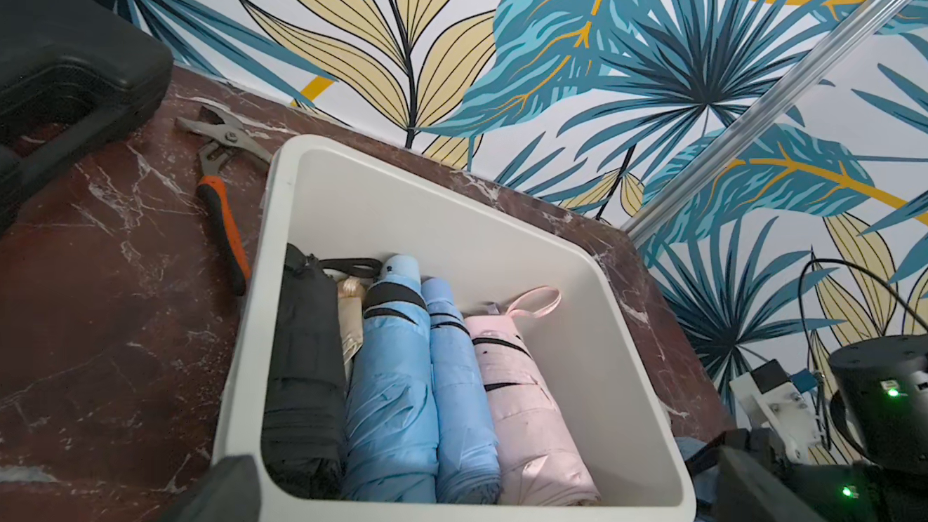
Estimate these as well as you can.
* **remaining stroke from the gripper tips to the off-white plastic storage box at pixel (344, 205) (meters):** 0.238
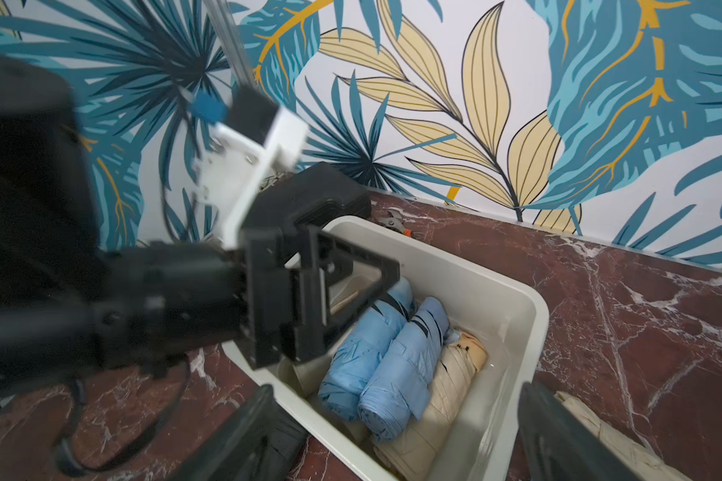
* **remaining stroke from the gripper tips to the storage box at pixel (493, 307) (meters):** 0.212
